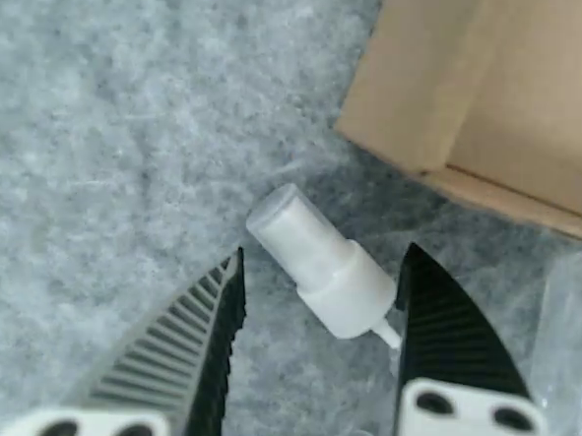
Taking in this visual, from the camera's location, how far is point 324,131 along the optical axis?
0.113 metres

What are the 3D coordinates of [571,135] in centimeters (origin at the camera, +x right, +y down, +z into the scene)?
(7.4, -2.2, 11.7)

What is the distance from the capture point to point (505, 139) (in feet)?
0.381

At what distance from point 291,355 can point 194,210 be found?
5.3 cm

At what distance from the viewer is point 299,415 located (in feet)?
0.467

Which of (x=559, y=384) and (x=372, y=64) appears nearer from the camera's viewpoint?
(x=372, y=64)

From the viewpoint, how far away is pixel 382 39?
97 mm

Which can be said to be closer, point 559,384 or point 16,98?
point 16,98

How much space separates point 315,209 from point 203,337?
43mm

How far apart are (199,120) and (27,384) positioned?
0.314ft

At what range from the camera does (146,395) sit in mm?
81

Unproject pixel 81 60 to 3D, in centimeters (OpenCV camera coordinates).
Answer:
(-5.0, -3.7, 10.6)

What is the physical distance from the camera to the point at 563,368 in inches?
5.52

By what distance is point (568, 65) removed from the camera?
4.44 inches

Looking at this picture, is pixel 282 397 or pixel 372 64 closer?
pixel 372 64

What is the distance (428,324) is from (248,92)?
0.069 metres

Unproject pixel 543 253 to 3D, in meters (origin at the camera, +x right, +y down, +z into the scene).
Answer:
(0.072, 0.010, 0.126)

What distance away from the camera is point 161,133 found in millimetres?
112

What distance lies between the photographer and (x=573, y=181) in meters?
0.121

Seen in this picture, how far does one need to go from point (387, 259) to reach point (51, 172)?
0.092 m

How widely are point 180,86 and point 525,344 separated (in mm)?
125
